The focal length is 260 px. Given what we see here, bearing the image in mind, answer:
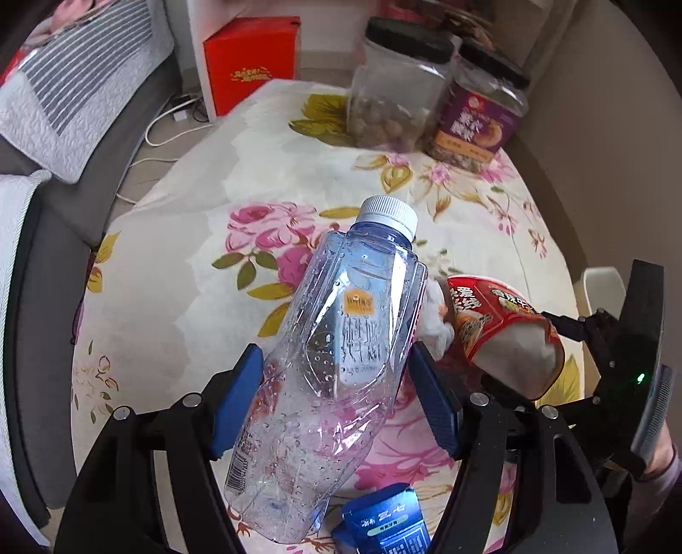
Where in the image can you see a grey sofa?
(52, 221)

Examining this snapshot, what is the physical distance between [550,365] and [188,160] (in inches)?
18.01

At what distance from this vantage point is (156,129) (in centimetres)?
62.9

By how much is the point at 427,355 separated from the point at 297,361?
54mm

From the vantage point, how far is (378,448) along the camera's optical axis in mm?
180

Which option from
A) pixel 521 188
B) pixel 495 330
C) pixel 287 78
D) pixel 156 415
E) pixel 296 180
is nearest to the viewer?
pixel 156 415

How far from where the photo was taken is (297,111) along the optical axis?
30.7cm

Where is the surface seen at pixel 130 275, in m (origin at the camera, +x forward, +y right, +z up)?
(0.206, -0.208, 0.007)

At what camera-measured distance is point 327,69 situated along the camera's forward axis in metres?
0.863

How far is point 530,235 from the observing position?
27.9 cm

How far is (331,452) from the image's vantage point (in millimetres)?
93

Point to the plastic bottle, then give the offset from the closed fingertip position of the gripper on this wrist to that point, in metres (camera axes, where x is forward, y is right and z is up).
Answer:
(336, 371), offset (-0.029, 0.001, -0.001)

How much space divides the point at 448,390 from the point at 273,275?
17.7 cm

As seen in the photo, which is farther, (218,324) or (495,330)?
(218,324)

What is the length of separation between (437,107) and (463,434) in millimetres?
312

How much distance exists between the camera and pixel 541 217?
0.315 metres

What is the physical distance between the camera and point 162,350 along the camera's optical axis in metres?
0.186

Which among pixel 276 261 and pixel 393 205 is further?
pixel 276 261

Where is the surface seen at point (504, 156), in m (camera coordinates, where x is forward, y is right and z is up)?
(0.349, 0.292, 0.217)

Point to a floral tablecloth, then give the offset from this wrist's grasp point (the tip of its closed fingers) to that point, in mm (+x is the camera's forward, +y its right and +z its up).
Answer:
[204, 239], offset (99, -127, 75)
